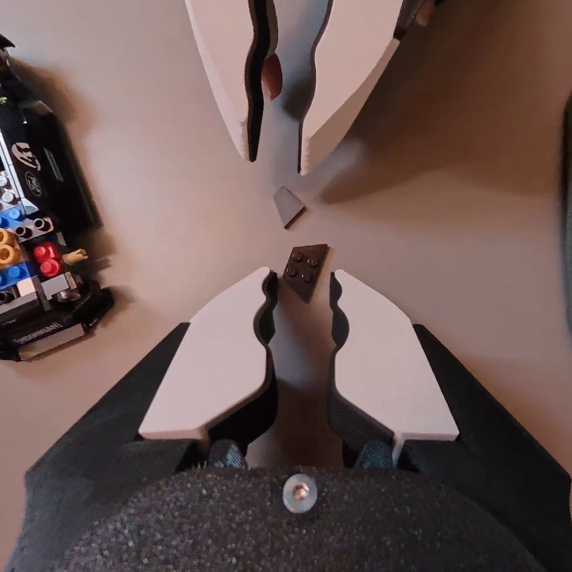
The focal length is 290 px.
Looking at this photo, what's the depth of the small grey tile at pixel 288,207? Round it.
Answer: Looks like 15 centimetres.
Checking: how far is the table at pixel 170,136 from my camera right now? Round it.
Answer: Approximately 16 centimetres.
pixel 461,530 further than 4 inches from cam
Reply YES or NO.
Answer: NO
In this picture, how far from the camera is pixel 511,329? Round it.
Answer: I'd estimate 14 centimetres.
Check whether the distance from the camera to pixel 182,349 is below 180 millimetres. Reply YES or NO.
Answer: YES
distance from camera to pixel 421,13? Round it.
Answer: Around 10 centimetres.
